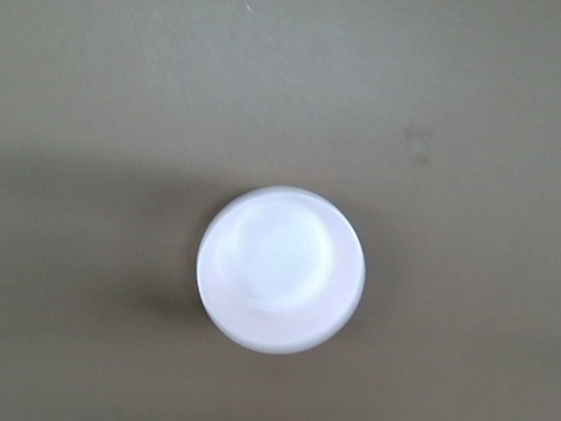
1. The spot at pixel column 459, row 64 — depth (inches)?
16.2
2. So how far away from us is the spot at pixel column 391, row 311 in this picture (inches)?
17.5
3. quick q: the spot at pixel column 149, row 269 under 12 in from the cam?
Nope
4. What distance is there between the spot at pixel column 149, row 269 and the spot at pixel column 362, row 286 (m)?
0.166
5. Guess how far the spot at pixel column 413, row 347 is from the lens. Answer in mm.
454
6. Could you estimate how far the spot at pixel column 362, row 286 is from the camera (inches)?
16.2
